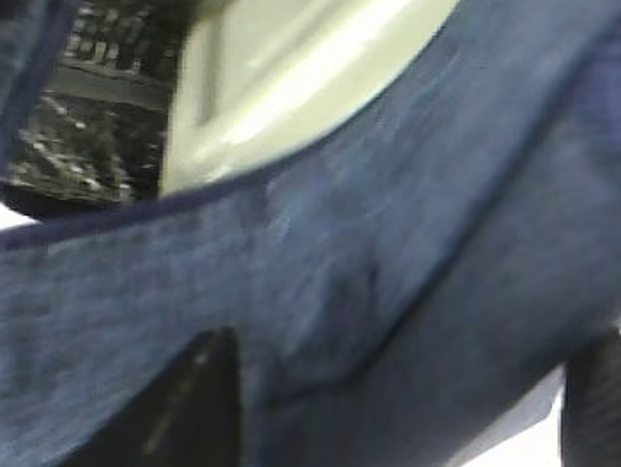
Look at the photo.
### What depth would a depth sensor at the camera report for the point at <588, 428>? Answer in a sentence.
Along the camera's viewing axis, the point at <588, 428> is 4.0 in out.

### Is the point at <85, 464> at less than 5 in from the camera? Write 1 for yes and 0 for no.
1

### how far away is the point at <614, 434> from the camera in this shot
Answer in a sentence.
Looking through the camera, the point at <614, 434> is about 3.7 in away.

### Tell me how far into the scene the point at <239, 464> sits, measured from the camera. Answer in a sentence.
The distance from the camera to the point at <239, 464> is 4.9 in.

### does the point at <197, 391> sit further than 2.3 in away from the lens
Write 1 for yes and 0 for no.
1

